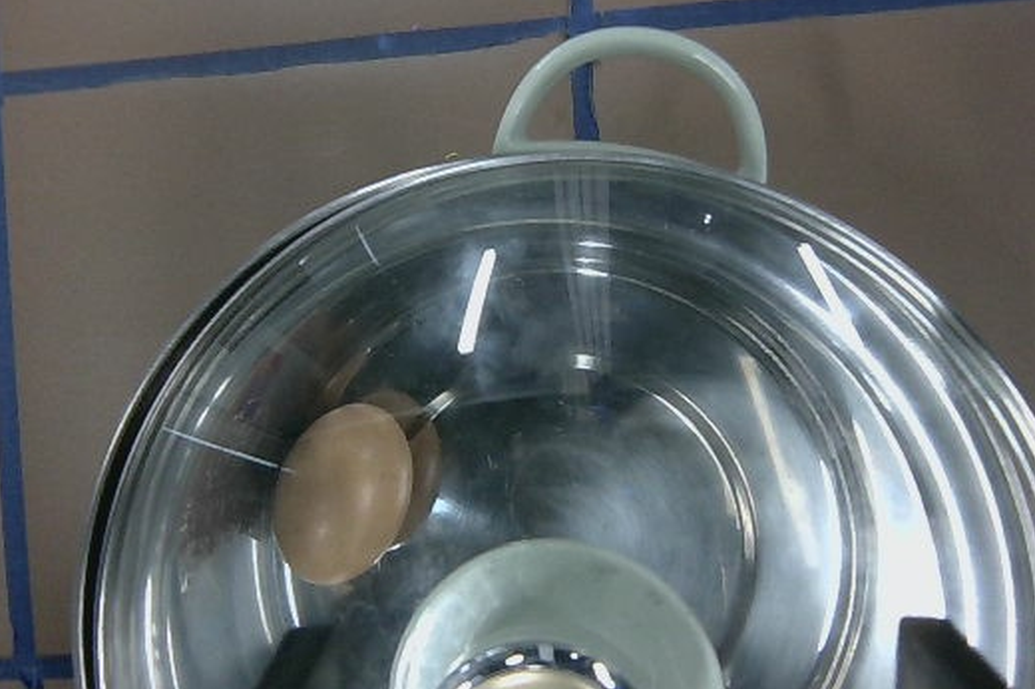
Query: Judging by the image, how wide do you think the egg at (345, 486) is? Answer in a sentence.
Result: That'd be about 4.1 cm.
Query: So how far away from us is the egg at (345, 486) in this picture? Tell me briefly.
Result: Roughly 28.9 cm from the viewpoint.
